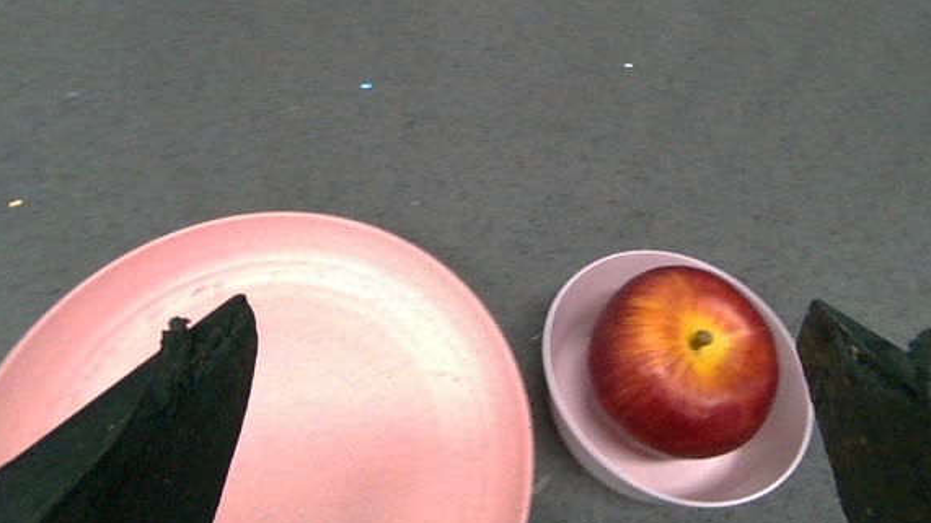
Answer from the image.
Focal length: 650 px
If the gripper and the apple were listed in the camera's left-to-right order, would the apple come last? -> yes
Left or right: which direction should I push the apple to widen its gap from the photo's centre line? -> right
